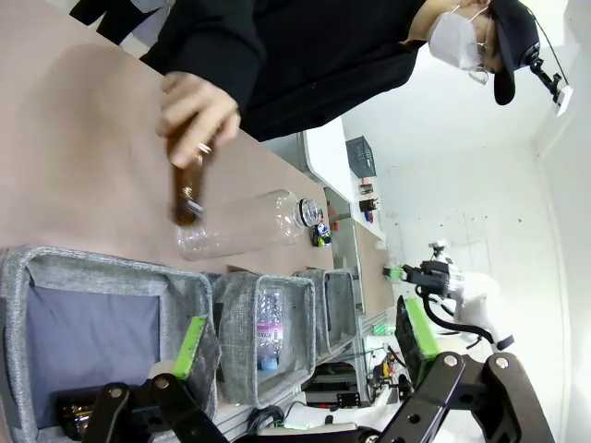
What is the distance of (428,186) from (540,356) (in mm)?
2244

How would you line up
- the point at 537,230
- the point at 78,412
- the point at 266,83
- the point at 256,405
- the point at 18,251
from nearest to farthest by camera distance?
the point at 18,251 < the point at 78,412 < the point at 256,405 < the point at 266,83 < the point at 537,230

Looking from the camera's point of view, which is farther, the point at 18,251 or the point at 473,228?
the point at 473,228

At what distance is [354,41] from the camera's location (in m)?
0.58

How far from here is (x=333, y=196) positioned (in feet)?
5.23

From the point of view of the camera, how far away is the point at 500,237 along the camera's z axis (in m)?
2.97

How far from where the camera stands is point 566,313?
2545mm

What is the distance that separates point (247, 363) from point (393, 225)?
323.4cm

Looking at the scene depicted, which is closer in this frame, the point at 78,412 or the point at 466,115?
the point at 78,412

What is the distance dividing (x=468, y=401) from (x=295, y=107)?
717 mm

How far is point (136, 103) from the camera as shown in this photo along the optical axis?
46.4 cm

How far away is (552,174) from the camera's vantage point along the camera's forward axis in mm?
2569

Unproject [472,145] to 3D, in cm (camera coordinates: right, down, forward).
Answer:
(181.4, -84.0, 304.9)

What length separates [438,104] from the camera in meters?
2.42

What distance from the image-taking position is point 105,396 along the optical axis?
0.269 feet

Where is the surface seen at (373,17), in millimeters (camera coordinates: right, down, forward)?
(148, -402, 541)

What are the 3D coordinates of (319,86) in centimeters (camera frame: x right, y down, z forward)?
(5.0, -29.8, 66.5)

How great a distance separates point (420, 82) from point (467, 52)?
188.6cm

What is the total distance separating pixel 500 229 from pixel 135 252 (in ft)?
11.30

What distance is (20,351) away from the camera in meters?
0.24

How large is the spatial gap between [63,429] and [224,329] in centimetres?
28.8

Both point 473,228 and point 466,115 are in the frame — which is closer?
point 466,115

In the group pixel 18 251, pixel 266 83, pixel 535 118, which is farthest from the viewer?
pixel 535 118
